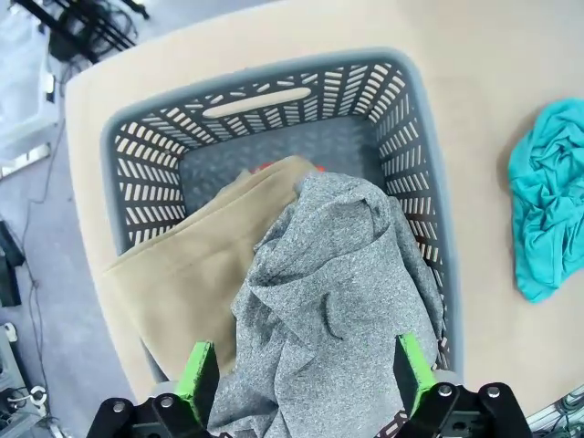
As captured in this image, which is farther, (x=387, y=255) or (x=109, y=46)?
(x=109, y=46)

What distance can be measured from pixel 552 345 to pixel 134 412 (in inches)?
18.18

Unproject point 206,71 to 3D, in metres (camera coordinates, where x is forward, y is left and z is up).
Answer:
(0.316, 0.087, 0.153)

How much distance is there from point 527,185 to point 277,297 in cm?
28.1

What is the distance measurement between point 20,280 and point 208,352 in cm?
178.0

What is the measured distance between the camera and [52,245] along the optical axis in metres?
1.234

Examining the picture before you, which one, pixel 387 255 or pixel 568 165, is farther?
pixel 568 165

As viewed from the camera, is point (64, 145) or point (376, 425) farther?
point (64, 145)

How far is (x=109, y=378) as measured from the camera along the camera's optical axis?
1.251 meters

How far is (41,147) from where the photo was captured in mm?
1199

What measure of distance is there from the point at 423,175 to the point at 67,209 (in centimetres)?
147.6

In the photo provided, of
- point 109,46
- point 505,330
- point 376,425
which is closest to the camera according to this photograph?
point 376,425

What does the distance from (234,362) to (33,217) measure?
1583mm

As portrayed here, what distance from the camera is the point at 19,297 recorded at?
1.261 m

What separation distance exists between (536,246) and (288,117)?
10.93 inches

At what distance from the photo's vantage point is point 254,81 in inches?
7.88

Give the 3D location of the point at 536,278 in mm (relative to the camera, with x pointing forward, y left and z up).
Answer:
(282, -264, -65)

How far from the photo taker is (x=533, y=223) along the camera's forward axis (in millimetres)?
276

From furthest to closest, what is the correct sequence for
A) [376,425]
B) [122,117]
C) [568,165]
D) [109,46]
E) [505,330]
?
[109,46] > [505,330] > [568,165] > [122,117] > [376,425]

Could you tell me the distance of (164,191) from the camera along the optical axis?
282mm

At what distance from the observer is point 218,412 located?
16.8 centimetres

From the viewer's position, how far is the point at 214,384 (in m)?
0.116

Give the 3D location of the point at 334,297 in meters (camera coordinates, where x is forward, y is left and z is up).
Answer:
(0.178, -0.024, -0.043)
